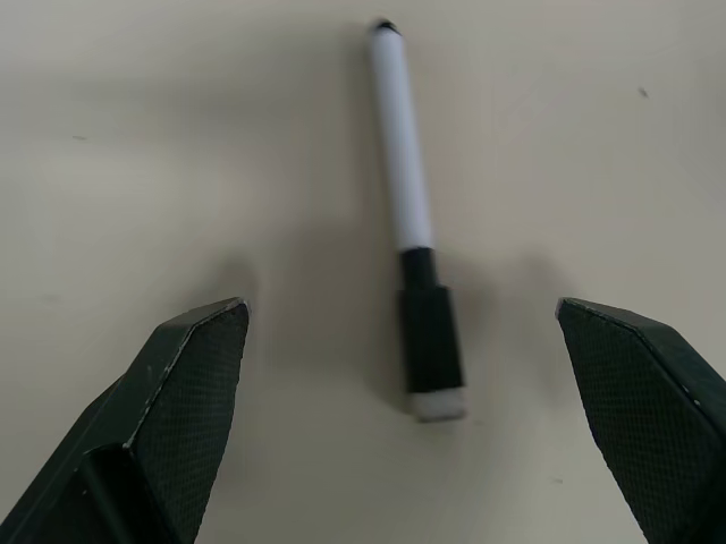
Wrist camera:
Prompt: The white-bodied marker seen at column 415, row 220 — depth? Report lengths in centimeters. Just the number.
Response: 12

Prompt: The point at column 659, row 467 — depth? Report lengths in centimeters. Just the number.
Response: 7

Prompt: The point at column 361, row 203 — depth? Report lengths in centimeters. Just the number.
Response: 12

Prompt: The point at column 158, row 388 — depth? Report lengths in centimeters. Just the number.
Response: 6

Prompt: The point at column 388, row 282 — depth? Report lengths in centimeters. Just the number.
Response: 11

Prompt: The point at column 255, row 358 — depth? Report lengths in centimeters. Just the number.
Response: 11

